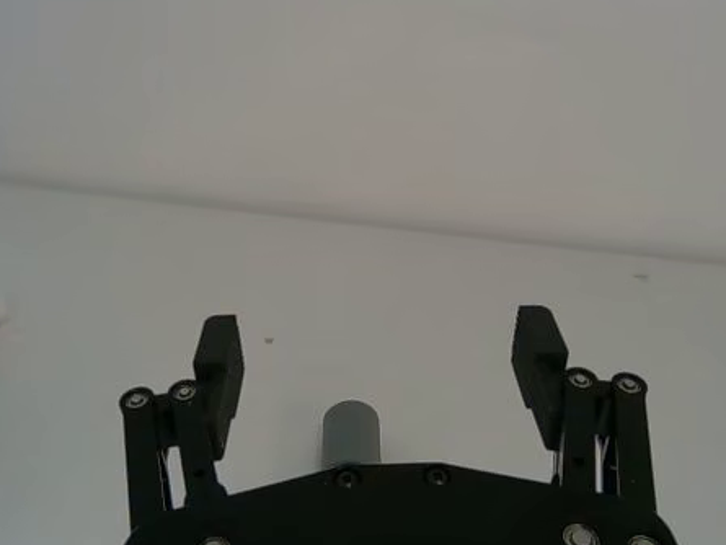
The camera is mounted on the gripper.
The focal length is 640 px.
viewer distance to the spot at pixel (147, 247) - 473 mm.
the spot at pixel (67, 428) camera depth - 328 mm.
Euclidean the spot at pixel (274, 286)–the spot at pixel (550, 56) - 240 mm.
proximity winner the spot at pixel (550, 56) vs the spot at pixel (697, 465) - The spot at pixel (697, 465).
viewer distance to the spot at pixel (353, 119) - 467 mm.
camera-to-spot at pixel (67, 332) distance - 390 mm.
